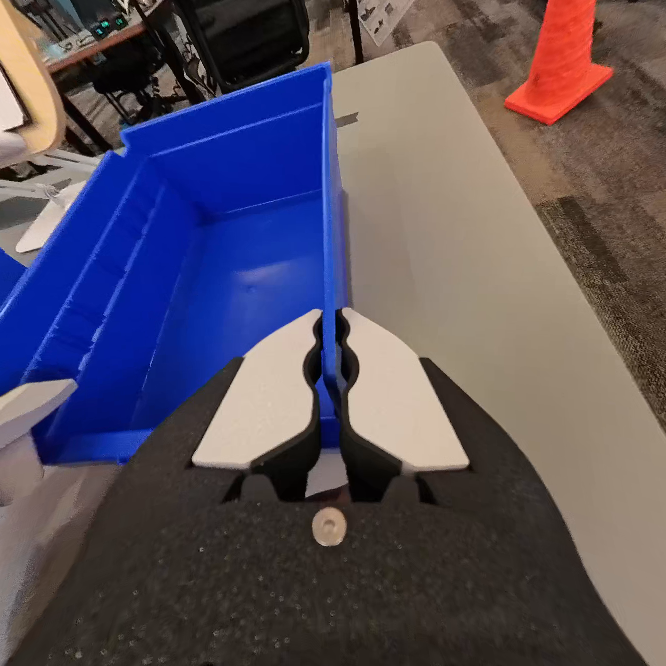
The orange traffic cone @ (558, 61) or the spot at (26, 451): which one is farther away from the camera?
the orange traffic cone @ (558, 61)
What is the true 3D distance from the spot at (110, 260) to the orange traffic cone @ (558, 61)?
1.815 m
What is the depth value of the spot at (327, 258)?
0.134 m
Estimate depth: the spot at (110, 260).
0.233 m
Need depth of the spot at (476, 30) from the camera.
1.918 m
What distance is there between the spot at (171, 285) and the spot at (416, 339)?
0.250 m
